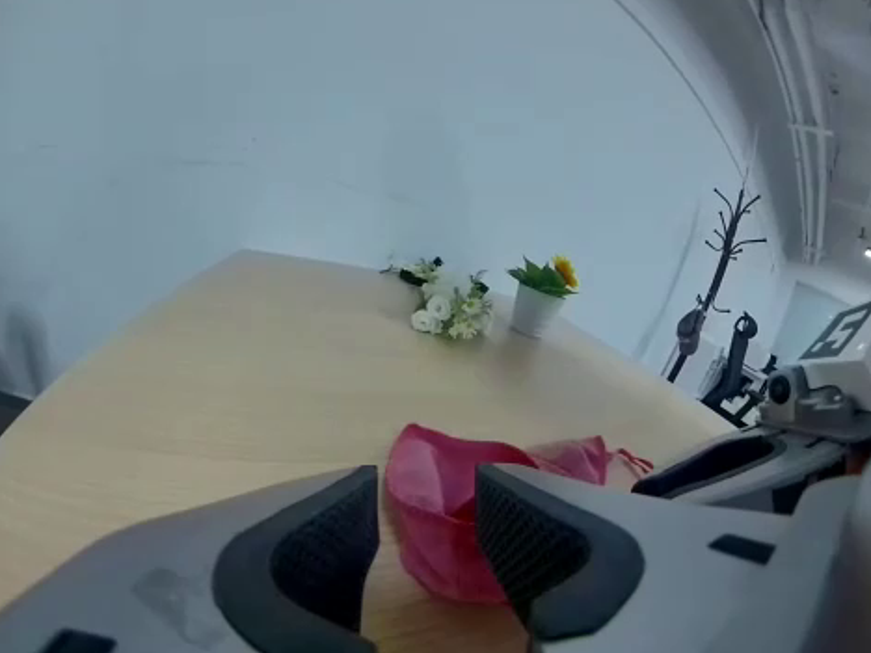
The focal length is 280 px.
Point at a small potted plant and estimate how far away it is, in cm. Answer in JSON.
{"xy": [546, 287], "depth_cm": 51.8}
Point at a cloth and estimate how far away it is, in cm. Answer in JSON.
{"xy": [428, 467], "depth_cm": 17.7}
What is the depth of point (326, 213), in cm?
69.4
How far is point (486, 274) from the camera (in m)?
0.919
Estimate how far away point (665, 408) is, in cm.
38.6
